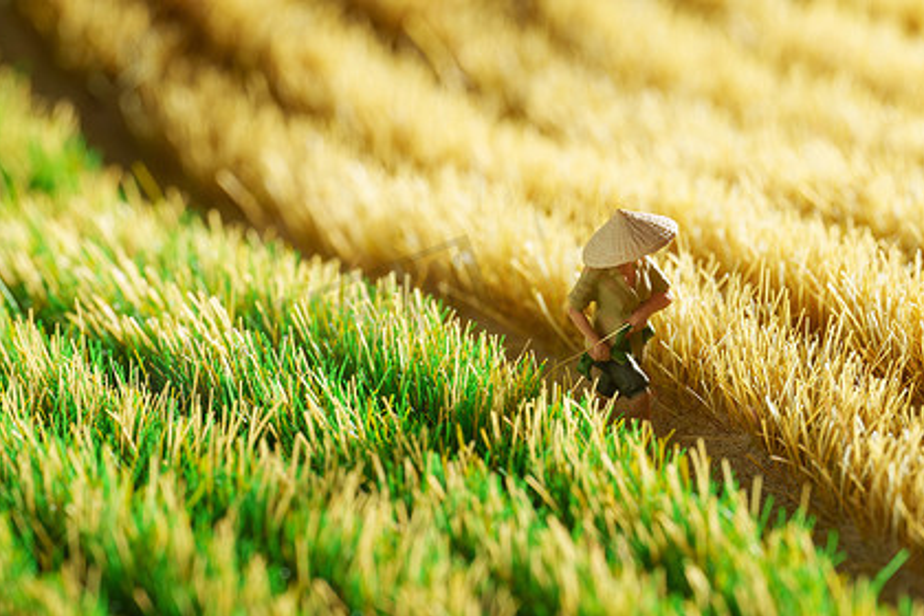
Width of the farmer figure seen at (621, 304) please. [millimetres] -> 10
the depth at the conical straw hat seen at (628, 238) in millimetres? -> 154
